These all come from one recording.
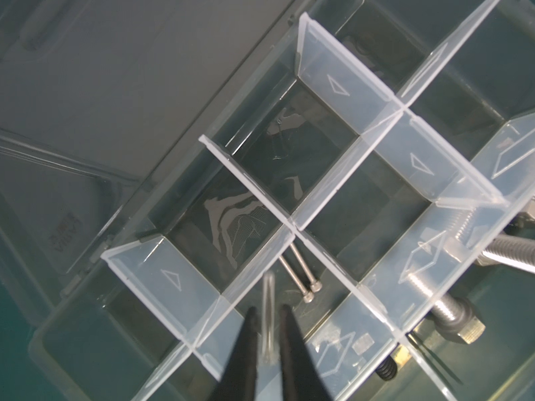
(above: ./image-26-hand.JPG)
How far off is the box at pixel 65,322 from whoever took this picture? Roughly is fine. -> It's about 14 cm away.
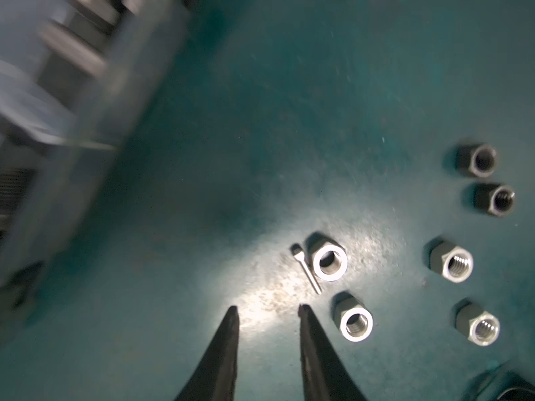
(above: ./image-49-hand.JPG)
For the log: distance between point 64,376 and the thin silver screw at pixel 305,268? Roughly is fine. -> Somewhere around 18 cm.
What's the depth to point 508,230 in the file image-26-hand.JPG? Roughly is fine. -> The camera is 14 cm from point 508,230 in the file image-26-hand.JPG.
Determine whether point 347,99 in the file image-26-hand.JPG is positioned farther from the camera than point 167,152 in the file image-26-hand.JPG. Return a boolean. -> False
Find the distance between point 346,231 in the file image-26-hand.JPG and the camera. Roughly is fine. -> 16 cm from the camera.
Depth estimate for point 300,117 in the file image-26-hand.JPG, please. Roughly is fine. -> Somewhere near 15 cm.
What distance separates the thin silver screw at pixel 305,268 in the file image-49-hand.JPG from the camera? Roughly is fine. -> 16 cm from the camera.
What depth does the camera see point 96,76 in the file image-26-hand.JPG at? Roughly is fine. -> About 16 cm from the camera.
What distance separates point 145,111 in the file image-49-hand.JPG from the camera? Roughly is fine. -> It's 14 cm away.
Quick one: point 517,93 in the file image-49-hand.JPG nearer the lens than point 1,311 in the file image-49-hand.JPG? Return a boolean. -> False
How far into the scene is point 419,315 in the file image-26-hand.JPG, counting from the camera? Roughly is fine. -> Roughly 10 cm.
